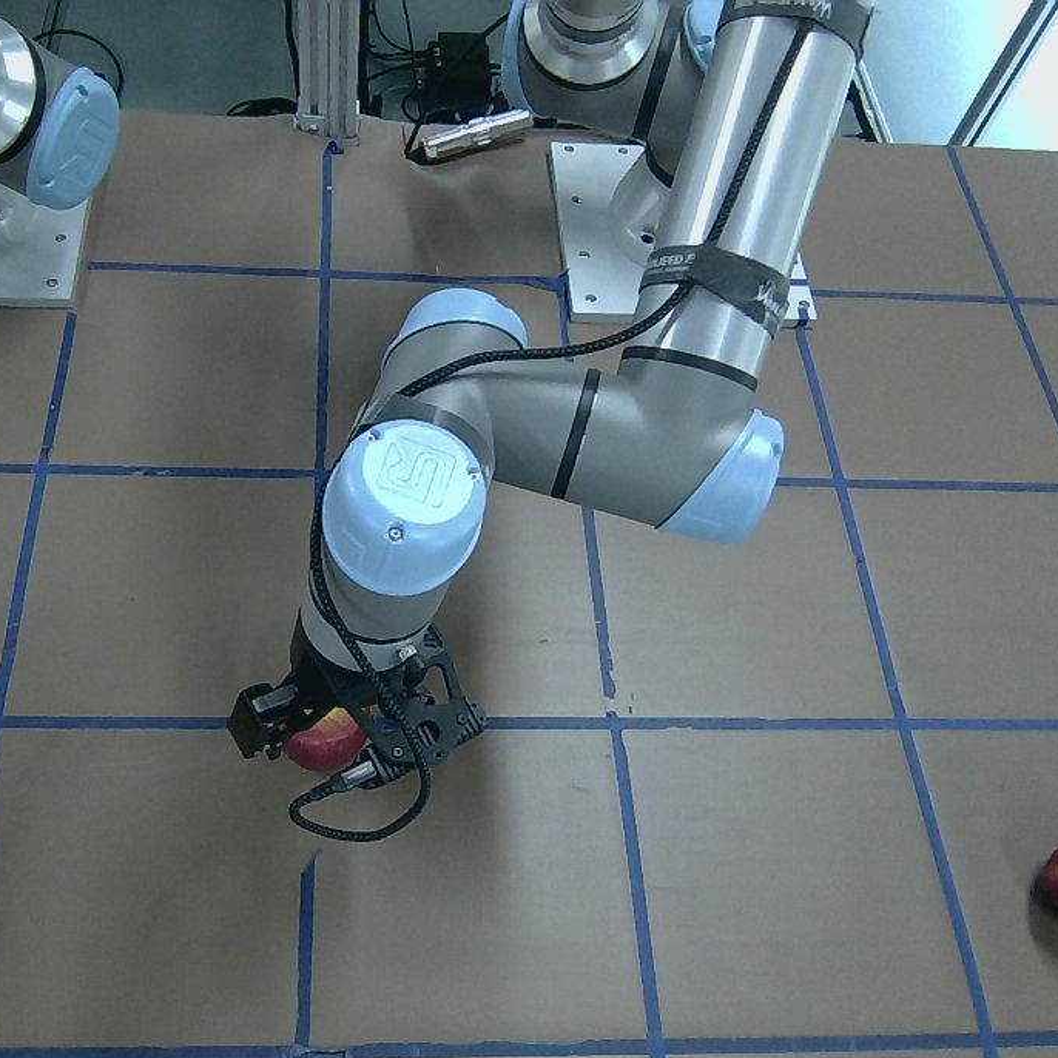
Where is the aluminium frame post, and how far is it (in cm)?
(327, 34), 109.2 cm
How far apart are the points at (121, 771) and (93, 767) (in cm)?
2.2
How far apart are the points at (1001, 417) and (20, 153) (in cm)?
92.3
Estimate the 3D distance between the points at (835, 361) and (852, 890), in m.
0.524
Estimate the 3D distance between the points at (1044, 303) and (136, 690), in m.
0.989
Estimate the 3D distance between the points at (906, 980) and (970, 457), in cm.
49.8
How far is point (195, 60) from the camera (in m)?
2.290
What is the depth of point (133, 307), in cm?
105.6
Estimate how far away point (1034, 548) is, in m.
0.968
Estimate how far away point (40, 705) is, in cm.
85.2
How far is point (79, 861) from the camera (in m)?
0.794
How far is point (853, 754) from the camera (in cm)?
86.0
